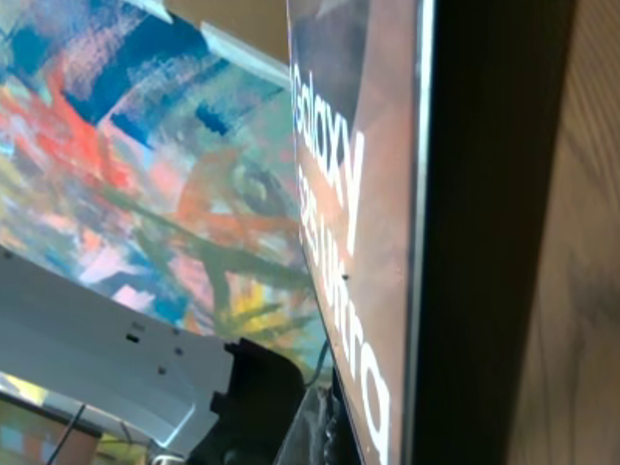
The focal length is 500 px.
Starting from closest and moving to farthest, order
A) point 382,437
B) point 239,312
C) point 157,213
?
point 382,437 → point 157,213 → point 239,312

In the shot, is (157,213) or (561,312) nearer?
(561,312)

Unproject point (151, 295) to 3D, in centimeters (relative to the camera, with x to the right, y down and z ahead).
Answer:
(-38.3, 15.3, 124.1)

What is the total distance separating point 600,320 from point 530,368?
0.06 metres

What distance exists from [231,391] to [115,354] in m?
0.08

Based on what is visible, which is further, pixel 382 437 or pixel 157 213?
pixel 157 213

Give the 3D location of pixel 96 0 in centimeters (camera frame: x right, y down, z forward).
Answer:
(-31.3, -34.2, 76.2)

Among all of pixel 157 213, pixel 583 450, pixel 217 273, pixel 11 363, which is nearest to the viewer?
pixel 583 450

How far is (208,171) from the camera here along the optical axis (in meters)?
0.94

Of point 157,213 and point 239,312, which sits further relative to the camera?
point 239,312

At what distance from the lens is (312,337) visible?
1.25m

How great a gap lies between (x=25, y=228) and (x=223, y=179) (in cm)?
51.4

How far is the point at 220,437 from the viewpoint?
0.33 metres

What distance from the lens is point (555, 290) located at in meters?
0.32

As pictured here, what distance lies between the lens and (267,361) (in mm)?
357

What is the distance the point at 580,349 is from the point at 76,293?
12.38 inches

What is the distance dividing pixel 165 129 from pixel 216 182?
0.13 meters

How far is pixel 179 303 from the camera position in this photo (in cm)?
124.3

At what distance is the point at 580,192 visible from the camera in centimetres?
33.8

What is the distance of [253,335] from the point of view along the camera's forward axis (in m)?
1.28

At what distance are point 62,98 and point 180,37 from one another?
0.27 m

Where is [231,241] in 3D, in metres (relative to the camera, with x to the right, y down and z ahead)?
(-0.161, 0.018, 1.065)

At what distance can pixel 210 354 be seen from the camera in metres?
0.35
